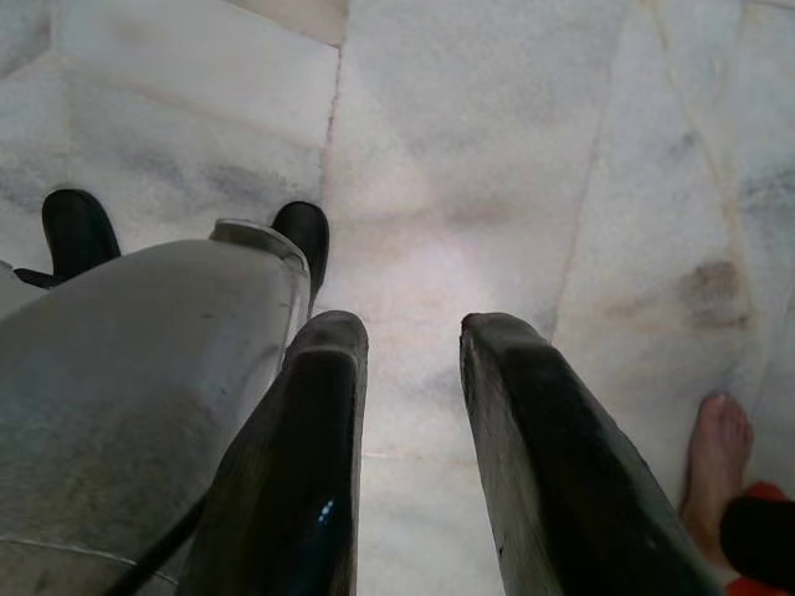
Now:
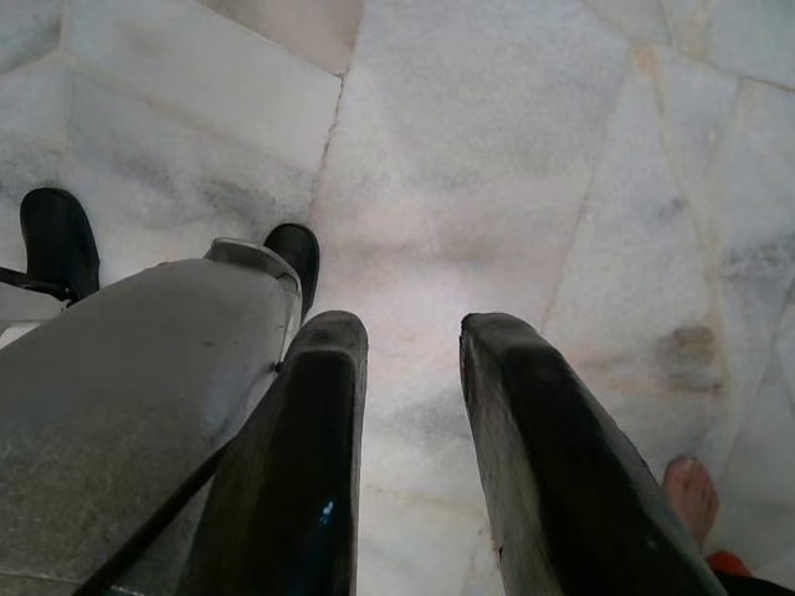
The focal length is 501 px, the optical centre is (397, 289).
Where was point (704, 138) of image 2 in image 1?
[711, 69]
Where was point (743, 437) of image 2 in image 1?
[773, 368]
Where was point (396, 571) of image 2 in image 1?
[444, 534]
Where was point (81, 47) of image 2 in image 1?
[73, 45]
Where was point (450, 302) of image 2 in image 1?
[470, 263]
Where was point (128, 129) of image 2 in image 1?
[130, 124]
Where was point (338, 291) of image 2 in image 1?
[353, 264]
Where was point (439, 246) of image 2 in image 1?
[453, 208]
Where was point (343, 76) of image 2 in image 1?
[340, 46]
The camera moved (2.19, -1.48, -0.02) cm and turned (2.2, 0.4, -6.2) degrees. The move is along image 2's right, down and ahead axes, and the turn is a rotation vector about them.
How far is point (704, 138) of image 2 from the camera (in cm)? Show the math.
Match in image 1: (711, 69)
Lens distortion: small
Corrected for the turn = (711, 69) rotated by (-2.2, -0.4, 6.2) degrees = (722, 127)
Disparity in x = 722 − 704 = 18 px
Pixels from centre = 722 − 397 = 325 px
Depth = (focal length × move right − pixels from centre × move ahead) ÷ disparity = (501 × 2.19 − 325 × (-0.02)) ÷ 18 = (1097.19 − (-6.5)) ÷ 18 = 1103.69 ÷ 18 = 61.3 cm
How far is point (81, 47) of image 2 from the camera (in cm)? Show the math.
Match in image 1: (73, 45)
Lens distortion: small
Corrected for the turn = (73, 45) rotated by (-2.2, -0.4, 6.2) degrees = (101, 34)
Disparity in x = 101 − 81 = 20 px
Pixels from centre = 101 − 397 = -296 px
Depth = (focal length × move right − pixels from centre × move ahead) ÷ disparity = (501 × 2.19 − (-296) × (-0.02)) ÷ 20 = (1097.19 − 5.92) ÷ 20 = 1091.27 ÷ 20 = 54.6 cm
